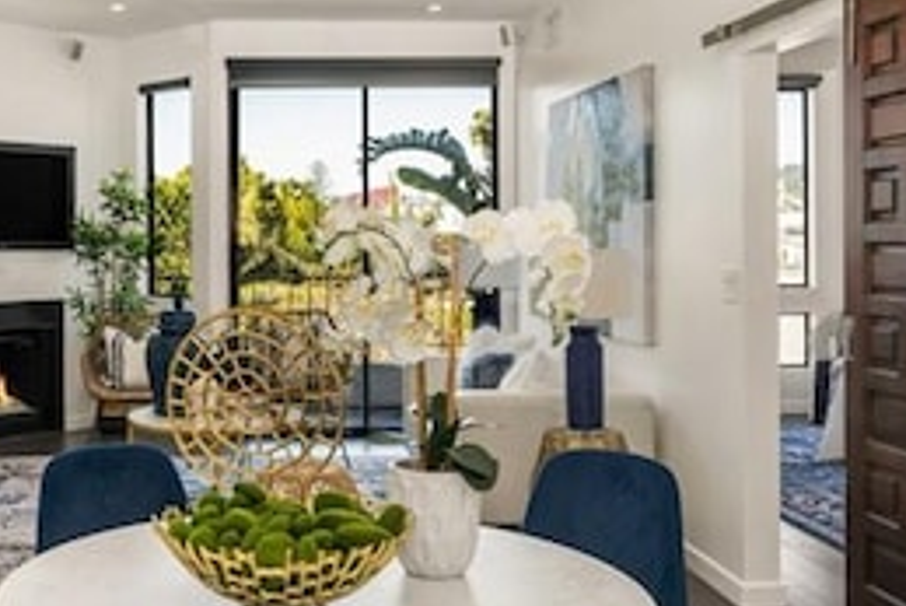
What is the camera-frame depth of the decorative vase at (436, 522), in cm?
194.1
